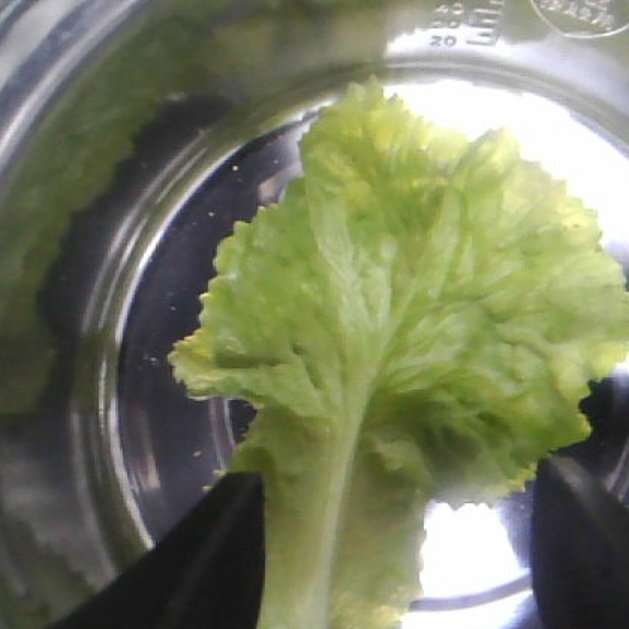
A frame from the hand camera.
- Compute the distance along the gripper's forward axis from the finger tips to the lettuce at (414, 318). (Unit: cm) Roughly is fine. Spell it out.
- Nine centimetres
